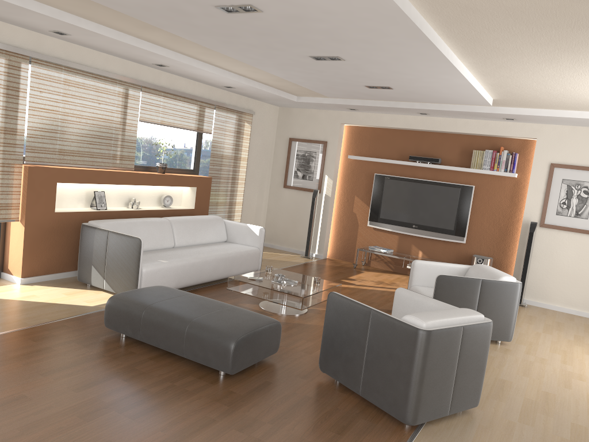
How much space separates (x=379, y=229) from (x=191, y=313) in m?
5.19

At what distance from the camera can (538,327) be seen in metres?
6.00

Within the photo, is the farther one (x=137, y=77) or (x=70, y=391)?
(x=137, y=77)

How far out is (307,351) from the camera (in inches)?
170

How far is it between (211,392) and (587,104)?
5.03 metres

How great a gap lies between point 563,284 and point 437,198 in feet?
6.97

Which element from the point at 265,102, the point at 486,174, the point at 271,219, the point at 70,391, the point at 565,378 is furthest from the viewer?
the point at 271,219

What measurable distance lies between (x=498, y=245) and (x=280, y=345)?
180 inches

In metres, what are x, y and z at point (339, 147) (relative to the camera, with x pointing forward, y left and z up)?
(8.62, -0.76, 1.24)

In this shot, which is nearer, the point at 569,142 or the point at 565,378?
the point at 565,378

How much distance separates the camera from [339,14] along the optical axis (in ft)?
10.6

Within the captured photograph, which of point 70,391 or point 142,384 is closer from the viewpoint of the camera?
point 70,391

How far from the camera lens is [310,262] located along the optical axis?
8273mm

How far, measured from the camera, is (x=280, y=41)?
4.11 metres

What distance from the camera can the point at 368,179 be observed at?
8.55 meters

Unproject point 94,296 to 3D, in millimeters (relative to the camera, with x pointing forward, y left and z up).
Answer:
(5095, 1996, -750)

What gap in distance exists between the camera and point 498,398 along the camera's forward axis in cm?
383

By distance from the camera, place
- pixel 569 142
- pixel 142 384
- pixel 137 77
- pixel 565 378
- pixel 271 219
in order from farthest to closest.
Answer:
pixel 271 219, pixel 569 142, pixel 137 77, pixel 565 378, pixel 142 384

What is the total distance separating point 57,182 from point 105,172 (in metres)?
0.63

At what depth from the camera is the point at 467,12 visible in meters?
3.13

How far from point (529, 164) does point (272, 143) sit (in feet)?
13.7

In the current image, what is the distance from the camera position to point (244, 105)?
8.15 m

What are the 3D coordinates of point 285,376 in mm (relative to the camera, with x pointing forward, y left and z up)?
(3745, 65, -1142)
